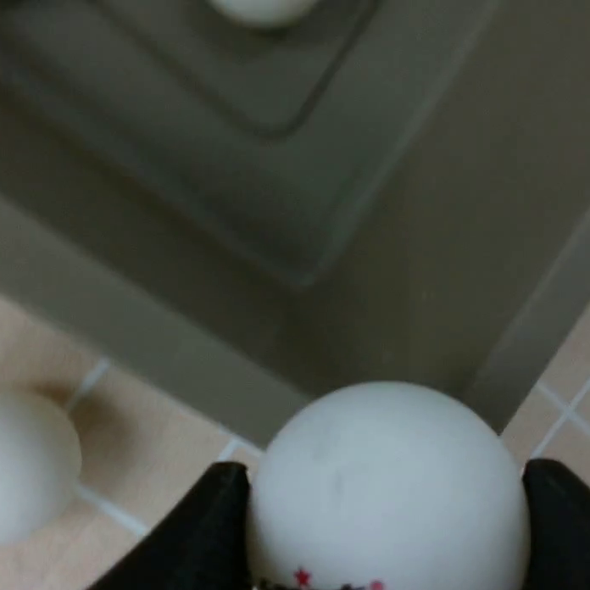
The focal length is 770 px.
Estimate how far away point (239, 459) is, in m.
0.242
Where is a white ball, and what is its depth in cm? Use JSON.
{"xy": [387, 515], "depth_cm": 9.4}
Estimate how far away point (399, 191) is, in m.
0.227
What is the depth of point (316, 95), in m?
0.222
